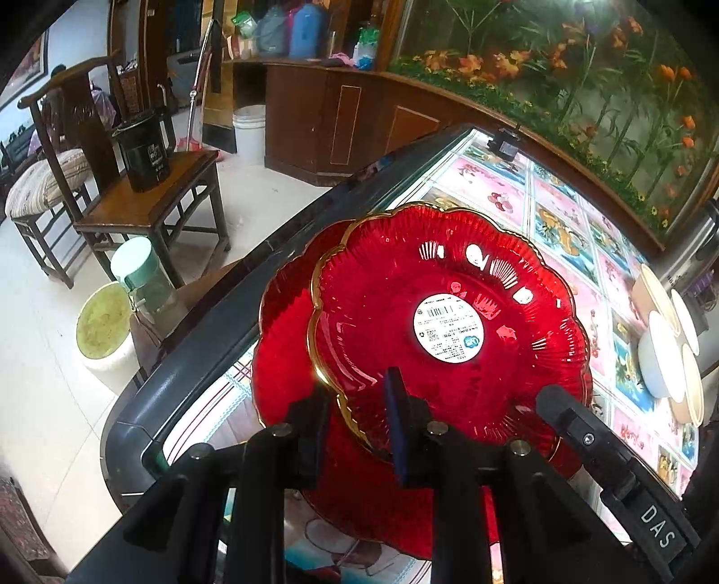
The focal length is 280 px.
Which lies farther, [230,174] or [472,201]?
[230,174]

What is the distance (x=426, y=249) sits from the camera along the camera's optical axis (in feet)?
0.537

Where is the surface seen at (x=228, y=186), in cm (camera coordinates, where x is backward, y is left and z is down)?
(-135.5, 72.8, -67.0)

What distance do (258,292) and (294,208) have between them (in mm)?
1247

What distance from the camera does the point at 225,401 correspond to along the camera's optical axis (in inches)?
4.95

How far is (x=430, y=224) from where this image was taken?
16.3 cm

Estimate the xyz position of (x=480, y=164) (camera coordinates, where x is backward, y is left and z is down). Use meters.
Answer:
(-0.377, -0.201, -0.226)

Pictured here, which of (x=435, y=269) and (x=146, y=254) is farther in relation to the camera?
(x=146, y=254)

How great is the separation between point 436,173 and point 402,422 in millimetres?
324

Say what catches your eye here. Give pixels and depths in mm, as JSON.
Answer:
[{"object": "bottle", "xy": [139, 279], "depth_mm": 241}, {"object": "black bucket", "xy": [144, 153], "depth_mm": 511}]

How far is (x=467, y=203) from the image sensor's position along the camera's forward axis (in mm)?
285

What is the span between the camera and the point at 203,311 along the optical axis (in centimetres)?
15.9

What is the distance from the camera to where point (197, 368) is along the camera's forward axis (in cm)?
13.4

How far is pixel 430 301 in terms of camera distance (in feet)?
0.500

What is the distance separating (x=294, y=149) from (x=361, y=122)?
39.7 centimetres

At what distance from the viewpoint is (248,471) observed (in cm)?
5.8

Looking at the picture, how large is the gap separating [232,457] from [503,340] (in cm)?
15.1

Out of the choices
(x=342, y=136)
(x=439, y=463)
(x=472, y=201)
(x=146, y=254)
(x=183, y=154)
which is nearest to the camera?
(x=439, y=463)
